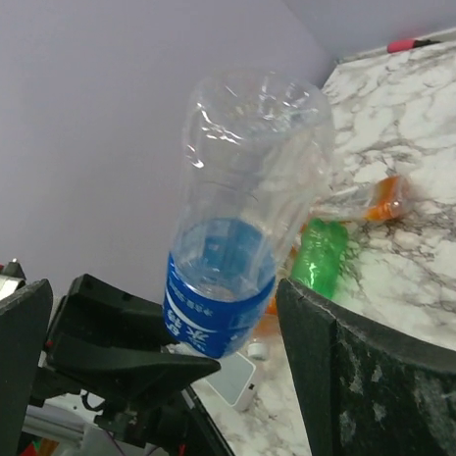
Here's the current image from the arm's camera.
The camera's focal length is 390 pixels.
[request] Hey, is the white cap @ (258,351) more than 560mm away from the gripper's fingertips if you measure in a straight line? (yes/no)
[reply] No.
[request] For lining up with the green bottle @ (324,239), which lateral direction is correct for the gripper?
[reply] Right.
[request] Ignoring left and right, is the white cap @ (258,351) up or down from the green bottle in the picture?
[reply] Down.
